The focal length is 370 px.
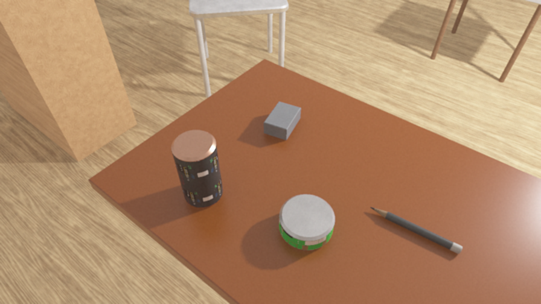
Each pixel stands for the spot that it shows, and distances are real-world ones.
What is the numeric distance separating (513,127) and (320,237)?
1652 mm

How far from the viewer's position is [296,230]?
54.7 cm

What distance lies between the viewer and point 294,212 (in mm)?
569

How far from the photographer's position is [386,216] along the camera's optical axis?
0.59 metres

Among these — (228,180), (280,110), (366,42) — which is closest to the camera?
(228,180)

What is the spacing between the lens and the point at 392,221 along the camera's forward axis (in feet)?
1.94

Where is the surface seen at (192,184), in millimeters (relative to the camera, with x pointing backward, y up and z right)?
(-569, -50, -120)

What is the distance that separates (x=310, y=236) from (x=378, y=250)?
11.2 centimetres

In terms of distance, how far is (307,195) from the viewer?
59.2 cm

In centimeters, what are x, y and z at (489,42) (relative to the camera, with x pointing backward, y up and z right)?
(-230.7, 68.2, 136.5)

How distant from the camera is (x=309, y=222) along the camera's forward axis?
0.56 metres

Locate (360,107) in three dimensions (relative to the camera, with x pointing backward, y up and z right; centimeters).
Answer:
(-79.8, 9.5, 19.4)

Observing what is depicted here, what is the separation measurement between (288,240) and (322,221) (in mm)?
59

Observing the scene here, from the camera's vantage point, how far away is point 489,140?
5.585 ft

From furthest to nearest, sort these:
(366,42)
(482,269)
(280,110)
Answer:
(366,42), (280,110), (482,269)

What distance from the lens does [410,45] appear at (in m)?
2.28

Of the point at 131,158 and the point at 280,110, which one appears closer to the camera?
the point at 131,158

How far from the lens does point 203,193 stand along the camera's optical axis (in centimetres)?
58.6

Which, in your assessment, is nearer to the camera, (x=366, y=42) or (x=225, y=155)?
(x=225, y=155)

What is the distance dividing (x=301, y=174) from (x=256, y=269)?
0.650 feet

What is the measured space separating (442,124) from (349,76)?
1.820 ft

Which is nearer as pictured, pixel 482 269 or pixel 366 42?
pixel 482 269

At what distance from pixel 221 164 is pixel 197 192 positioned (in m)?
0.11
